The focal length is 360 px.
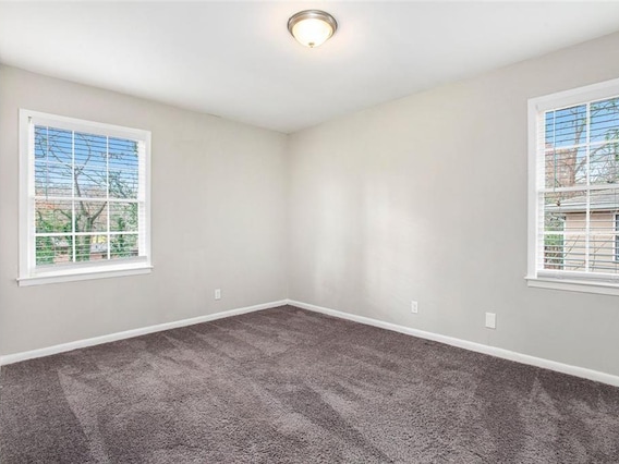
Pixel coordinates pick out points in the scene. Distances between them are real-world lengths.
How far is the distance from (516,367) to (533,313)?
0.48 m

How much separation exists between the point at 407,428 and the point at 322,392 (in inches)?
26.7

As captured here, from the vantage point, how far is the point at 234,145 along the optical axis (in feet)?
15.7

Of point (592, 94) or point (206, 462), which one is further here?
point (592, 94)

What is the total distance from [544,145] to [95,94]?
4224 mm

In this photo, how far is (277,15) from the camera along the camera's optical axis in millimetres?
2396

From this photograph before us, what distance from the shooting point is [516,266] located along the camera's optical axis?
10.1 feet

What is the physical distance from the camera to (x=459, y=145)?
342 centimetres

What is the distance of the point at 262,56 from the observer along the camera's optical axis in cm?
295

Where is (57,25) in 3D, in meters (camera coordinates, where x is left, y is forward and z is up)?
(1.76, 2.55, 1.44)

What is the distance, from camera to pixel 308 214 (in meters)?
5.07

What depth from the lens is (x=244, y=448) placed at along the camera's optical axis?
6.42 ft

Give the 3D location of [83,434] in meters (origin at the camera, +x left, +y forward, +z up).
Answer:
(1.31, 2.12, -1.17)

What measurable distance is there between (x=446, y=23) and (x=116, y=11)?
7.27ft

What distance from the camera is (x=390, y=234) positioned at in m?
4.02

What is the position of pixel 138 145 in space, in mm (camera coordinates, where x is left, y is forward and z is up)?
(1868, 3989, 951)

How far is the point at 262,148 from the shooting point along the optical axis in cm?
510

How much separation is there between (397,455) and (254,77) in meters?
3.19

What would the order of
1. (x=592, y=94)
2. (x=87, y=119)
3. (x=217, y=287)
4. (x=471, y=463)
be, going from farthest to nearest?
1. (x=217, y=287)
2. (x=87, y=119)
3. (x=592, y=94)
4. (x=471, y=463)

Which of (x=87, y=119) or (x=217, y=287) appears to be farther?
(x=217, y=287)

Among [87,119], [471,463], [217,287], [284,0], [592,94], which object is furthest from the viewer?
[217,287]

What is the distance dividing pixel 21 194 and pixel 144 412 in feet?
7.47

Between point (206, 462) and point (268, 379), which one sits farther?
point (268, 379)
